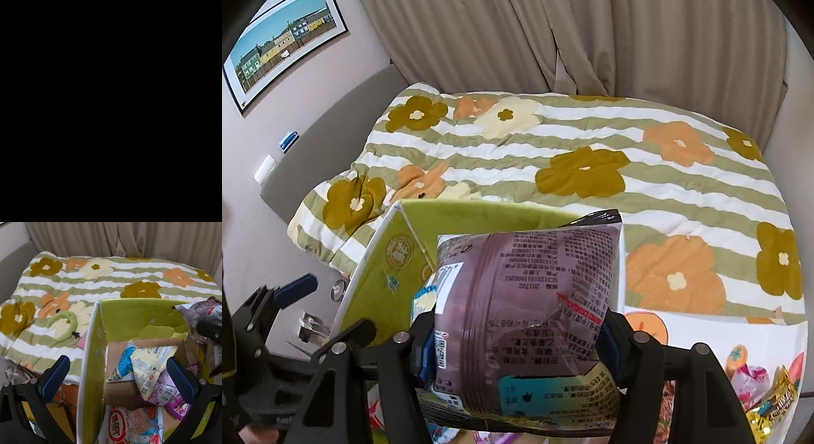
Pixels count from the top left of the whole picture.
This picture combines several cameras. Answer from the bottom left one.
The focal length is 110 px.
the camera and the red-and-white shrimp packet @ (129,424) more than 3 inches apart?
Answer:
Yes.
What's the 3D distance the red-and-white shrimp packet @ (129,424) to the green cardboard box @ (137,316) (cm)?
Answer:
~21.3 centimeters.
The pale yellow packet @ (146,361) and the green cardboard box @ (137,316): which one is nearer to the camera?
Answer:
The pale yellow packet.
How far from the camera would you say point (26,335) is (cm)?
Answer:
~51.6 centimeters.
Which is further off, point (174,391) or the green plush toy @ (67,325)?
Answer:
The green plush toy @ (67,325).
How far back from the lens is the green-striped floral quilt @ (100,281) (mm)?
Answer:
~720 millimeters.
